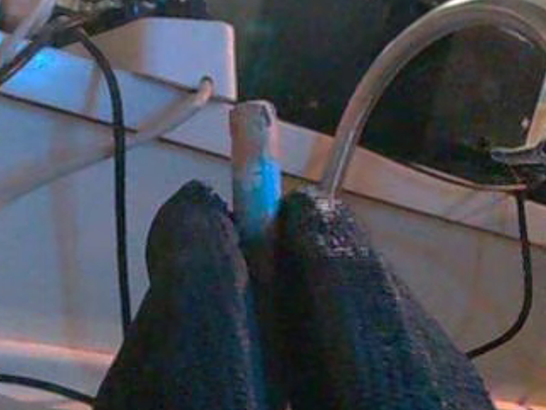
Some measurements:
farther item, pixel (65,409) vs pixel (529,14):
Pixel (65,409).
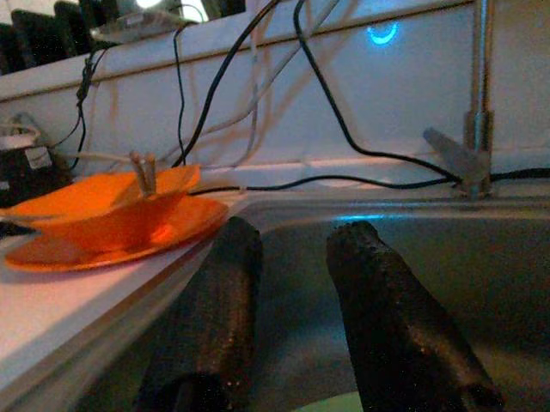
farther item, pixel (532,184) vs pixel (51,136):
Pixel (51,136).
